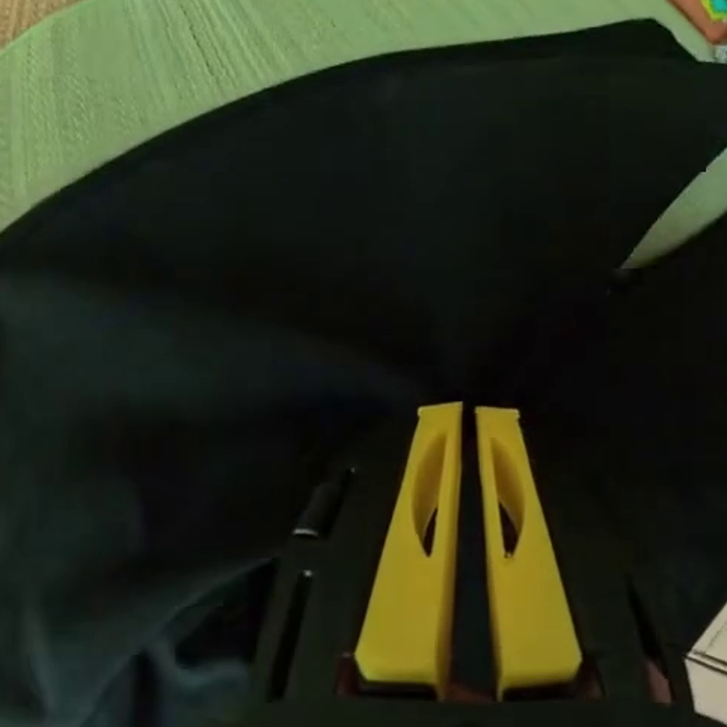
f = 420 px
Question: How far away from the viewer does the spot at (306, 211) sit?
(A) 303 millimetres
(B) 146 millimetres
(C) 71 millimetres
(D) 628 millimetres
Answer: A

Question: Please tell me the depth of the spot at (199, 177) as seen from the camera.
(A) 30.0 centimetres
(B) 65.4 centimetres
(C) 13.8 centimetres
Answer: A

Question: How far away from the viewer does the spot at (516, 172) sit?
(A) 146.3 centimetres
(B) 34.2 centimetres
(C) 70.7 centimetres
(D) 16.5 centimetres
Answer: B

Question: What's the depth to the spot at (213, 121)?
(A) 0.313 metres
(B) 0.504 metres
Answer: A

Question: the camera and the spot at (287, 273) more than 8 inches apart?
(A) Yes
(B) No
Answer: A

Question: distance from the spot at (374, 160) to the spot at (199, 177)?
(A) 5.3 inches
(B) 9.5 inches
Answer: A

